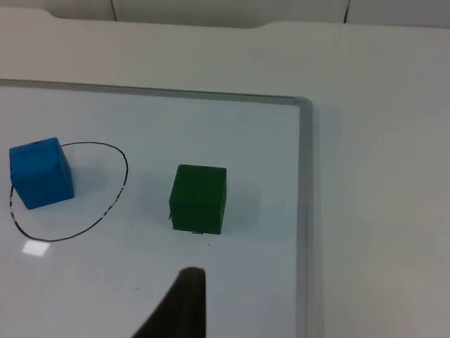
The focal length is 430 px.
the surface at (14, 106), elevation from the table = 0.000m
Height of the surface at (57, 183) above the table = 0.028m
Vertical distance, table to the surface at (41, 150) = 0.051m
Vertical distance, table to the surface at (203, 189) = 0.052m
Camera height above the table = 0.355m
